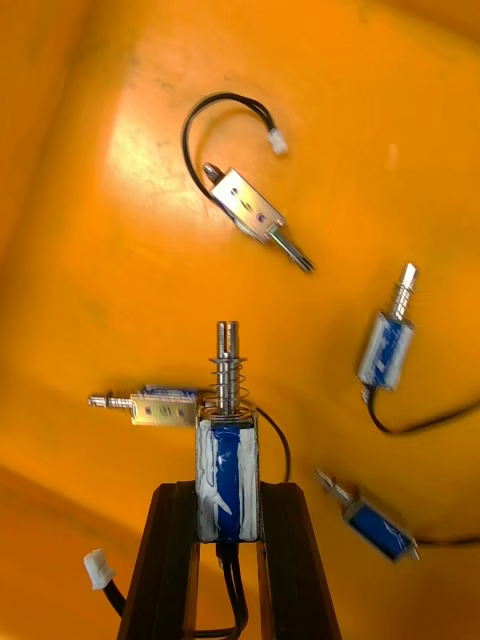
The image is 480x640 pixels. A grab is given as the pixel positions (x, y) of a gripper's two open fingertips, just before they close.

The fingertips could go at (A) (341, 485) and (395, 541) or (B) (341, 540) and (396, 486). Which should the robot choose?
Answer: B

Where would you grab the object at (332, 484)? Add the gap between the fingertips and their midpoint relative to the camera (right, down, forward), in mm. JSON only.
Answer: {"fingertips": [[336, 536], [393, 482]], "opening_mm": 39, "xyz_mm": [63, 94, 184]}

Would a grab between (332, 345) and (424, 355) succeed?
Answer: Yes

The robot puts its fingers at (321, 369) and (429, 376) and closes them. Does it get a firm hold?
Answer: Yes

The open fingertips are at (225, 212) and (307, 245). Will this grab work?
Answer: No

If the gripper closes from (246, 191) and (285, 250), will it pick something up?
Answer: No

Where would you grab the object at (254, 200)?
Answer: [[236, 260], [298, 195]]

